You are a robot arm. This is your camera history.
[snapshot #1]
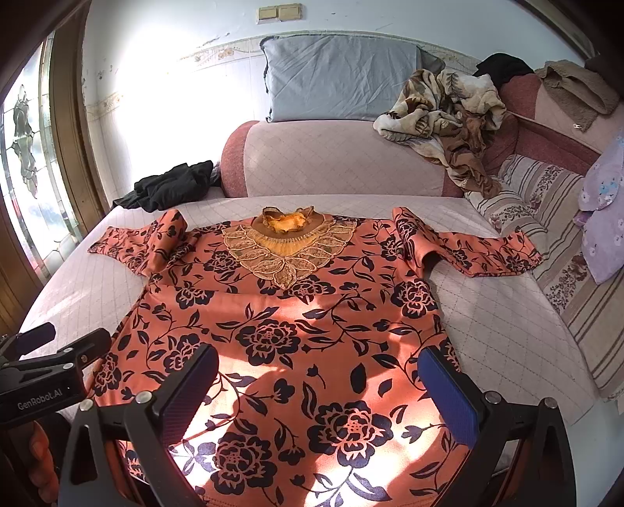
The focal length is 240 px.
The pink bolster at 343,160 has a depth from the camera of 64.4 cm.
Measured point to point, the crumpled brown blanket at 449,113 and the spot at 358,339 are 82.8 cm apart.
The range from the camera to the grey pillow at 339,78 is 60.4 cm.
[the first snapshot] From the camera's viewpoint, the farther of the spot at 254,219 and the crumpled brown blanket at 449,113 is the crumpled brown blanket at 449,113.
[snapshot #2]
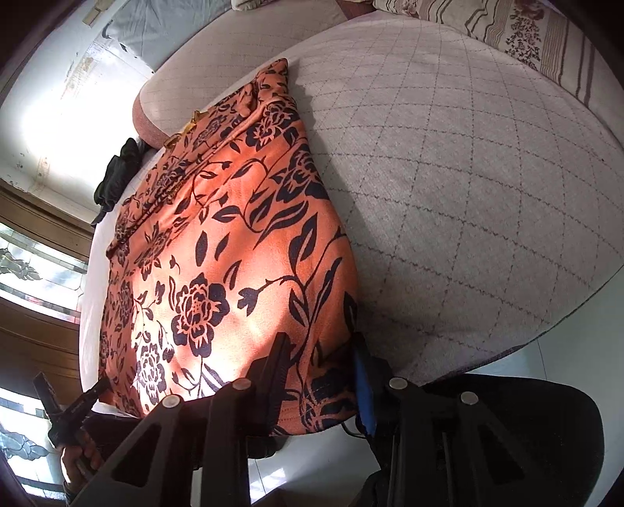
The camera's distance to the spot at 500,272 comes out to 9.9 cm.
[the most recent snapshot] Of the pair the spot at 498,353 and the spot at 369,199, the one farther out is the spot at 369,199.
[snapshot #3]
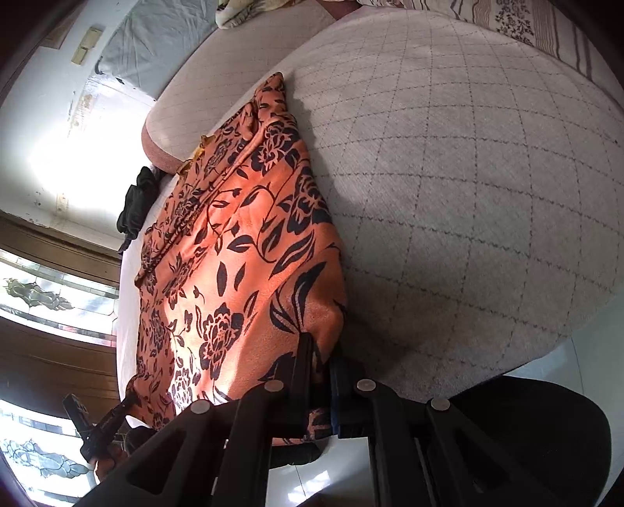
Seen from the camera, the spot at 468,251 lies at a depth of 10.6 cm.
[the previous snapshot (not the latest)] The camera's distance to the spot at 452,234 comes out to 11.6 cm.
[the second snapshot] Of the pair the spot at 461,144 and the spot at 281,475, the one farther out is the spot at 281,475.
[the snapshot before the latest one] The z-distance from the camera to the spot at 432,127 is 13.8 cm.
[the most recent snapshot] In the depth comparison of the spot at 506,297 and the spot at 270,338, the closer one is the spot at 506,297.
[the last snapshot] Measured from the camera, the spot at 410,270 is 12.5 cm away.
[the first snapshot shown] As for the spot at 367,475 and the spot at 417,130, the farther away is the spot at 417,130.
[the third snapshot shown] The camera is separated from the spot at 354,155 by 17.0 cm.
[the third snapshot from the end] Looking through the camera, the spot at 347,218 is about 50.3 cm away.
